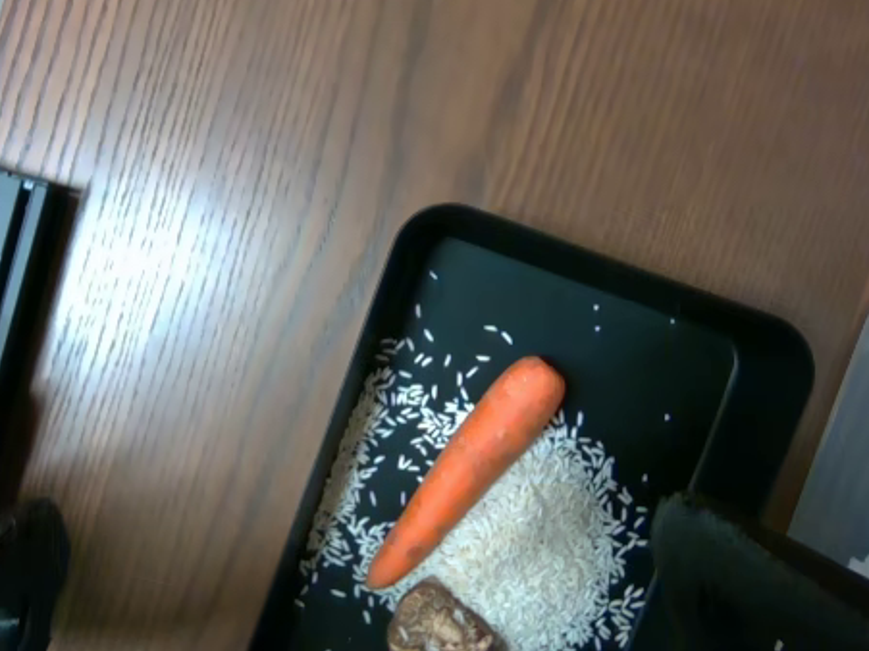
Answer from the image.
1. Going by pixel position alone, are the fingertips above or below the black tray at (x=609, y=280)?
below
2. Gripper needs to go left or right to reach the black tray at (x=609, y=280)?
right
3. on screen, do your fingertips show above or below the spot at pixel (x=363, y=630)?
above
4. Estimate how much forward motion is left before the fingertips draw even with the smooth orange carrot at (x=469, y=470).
15.2 cm
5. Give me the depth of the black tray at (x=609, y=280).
28.6 cm
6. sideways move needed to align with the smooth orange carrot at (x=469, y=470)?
5.0 cm right
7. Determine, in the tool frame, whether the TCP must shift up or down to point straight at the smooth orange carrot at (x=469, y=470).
down
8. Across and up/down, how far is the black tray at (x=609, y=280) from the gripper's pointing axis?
11.4 cm right, then 4.2 cm down
